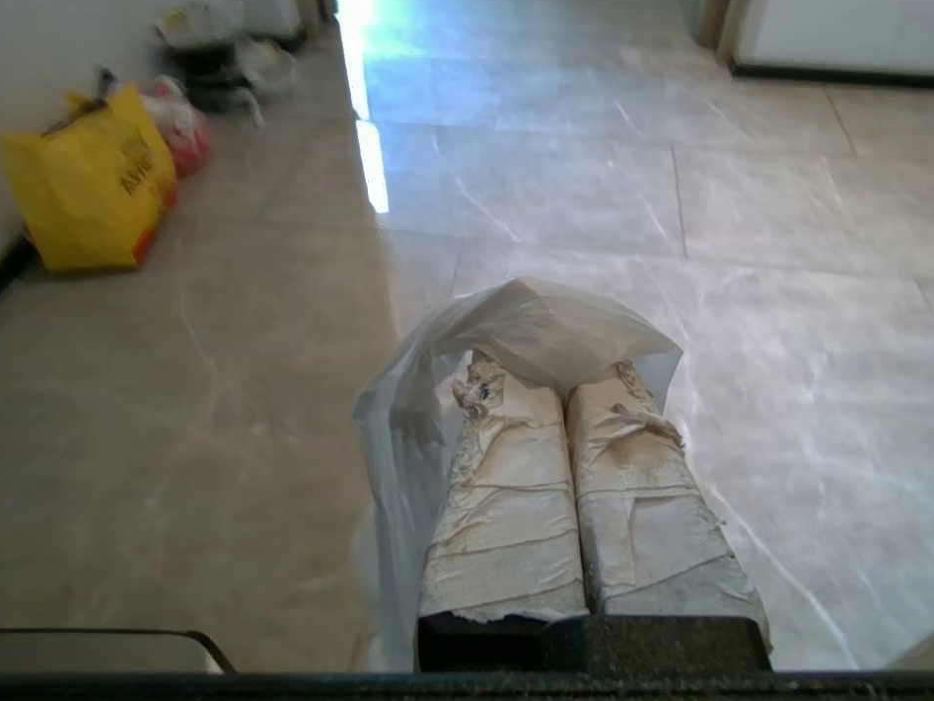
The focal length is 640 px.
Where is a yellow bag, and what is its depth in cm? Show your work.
Pixel: (88, 169)
Endpoints: (69, 119), (129, 267)
Size in pixels = √((129 − 69)² + (267 − 119)²) = 160 px
Physical size ≈ 25.0 cm
Distance from the camera = focal length × physical size ÷ size in pixels = 640 × 25.0 ÷ 160 = 100.0 cm
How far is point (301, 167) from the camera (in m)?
1.380
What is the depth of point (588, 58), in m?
1.767
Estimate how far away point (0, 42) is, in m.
1.071
